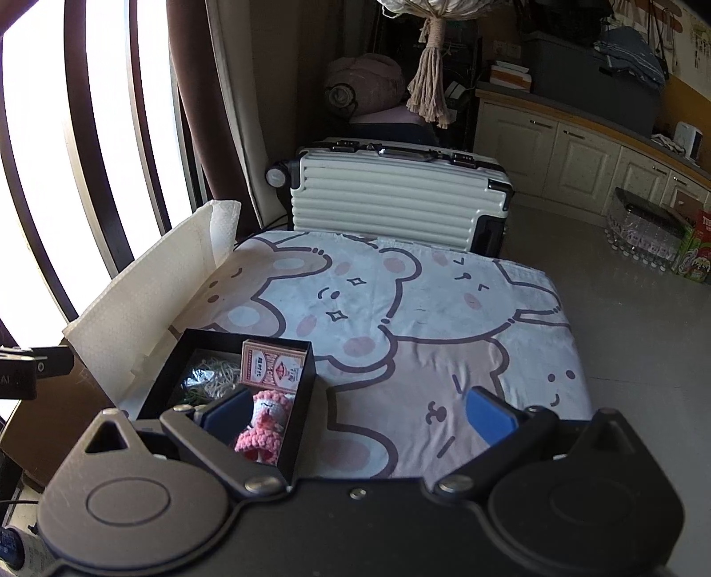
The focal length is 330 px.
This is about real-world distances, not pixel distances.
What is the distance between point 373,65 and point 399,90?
132 millimetres

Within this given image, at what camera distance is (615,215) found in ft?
3.568

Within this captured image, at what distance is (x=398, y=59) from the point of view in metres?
1.024

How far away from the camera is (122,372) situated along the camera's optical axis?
1.363 feet

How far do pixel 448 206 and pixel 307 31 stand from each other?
2.276 feet

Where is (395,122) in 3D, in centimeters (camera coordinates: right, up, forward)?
(7.2, 47.3, 73.5)

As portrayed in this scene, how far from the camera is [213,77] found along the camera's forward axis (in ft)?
1.473

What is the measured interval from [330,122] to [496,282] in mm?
605

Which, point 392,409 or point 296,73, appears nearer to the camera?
point 392,409

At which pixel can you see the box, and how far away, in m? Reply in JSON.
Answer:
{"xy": [307, 391], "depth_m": 0.410}

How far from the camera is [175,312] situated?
53.7cm

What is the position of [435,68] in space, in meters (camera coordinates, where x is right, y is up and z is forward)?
(0.115, 0.407, 0.437)

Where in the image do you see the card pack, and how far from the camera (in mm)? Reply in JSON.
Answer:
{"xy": [273, 366], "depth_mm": 413}

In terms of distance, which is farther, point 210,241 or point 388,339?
point 210,241

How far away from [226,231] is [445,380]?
20.08 inches

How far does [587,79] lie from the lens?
91.7cm

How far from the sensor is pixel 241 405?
4.43 inches

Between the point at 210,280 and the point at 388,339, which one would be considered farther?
the point at 210,280

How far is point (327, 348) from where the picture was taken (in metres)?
0.489
